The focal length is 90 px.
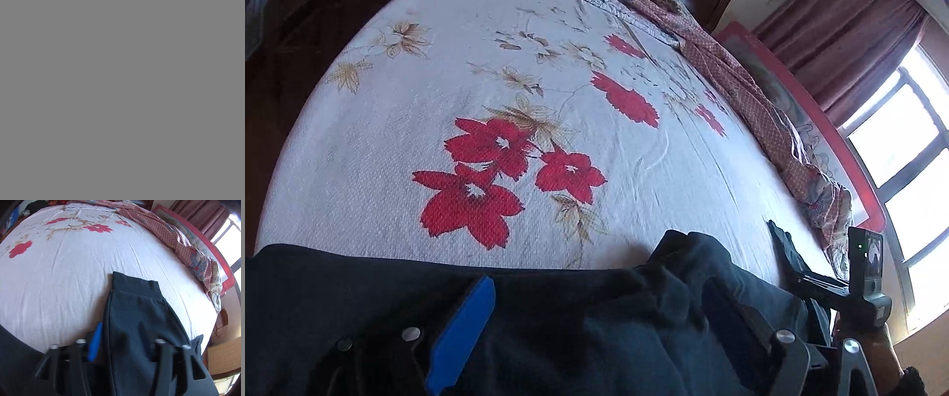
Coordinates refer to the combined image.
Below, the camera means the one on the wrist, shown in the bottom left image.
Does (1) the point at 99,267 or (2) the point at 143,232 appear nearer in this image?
(1) the point at 99,267

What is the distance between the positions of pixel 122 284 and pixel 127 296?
2.8cm

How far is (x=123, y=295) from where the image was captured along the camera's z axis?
0.16 metres

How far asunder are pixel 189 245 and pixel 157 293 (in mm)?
548

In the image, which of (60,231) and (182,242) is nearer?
(60,231)

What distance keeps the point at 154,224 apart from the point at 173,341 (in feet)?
2.30

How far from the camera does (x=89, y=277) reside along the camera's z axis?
0.522ft

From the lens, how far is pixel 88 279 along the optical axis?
0.512ft

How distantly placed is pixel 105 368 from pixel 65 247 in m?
0.26

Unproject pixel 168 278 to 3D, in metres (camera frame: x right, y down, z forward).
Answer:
(0.150, -0.070, 0.264)

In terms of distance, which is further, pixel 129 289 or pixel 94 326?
pixel 129 289

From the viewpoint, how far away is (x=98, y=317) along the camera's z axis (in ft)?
0.45

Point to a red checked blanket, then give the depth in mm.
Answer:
[173,234], 403 mm

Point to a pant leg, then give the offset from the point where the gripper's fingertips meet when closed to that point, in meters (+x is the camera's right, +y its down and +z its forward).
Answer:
(143,320), offset (0.036, -0.003, 0.021)

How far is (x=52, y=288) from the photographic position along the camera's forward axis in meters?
0.12

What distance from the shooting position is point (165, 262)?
0.32 meters

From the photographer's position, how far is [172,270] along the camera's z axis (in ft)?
1.01

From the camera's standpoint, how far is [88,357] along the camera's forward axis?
63mm

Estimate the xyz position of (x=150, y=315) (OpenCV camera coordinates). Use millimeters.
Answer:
(52, 26, 158)
